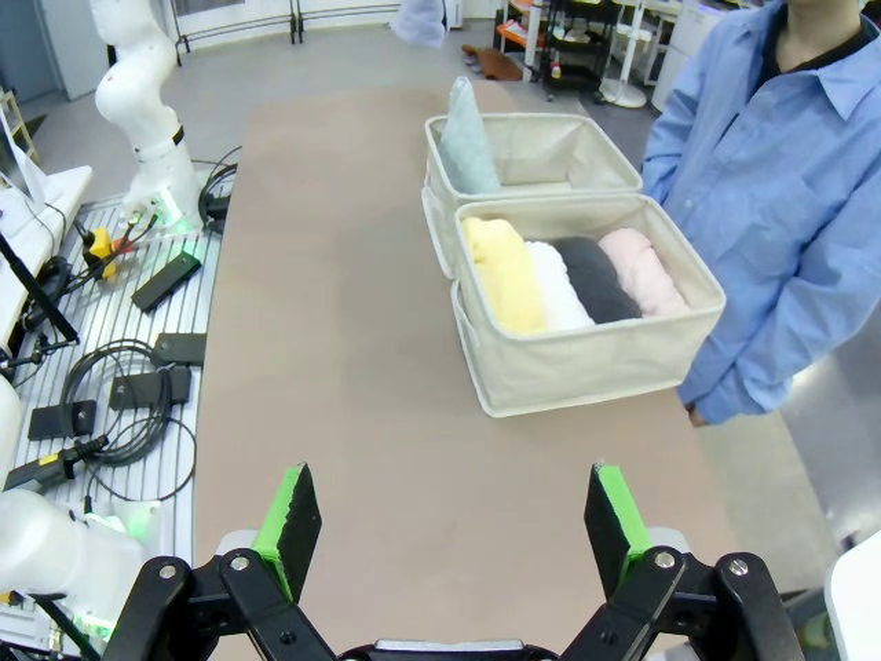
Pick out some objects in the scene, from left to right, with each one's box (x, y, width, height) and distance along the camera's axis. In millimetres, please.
1. beige fabric storage bin: [421, 113, 220, 165], 797 mm
2. light blue folded towel: [438, 77, 63, 117], 683 mm
3. beige fabric storage bin: [452, 194, 273, 223], 512 mm
4. yellow rolled towel: [463, 218, 83, 117], 571 mm
5. white rolled towel: [526, 241, 69, 91], 563 mm
6. dark gray rolled towel: [553, 237, 88, 87], 605 mm
7. pink rolled towel: [599, 229, 91, 88], 607 mm

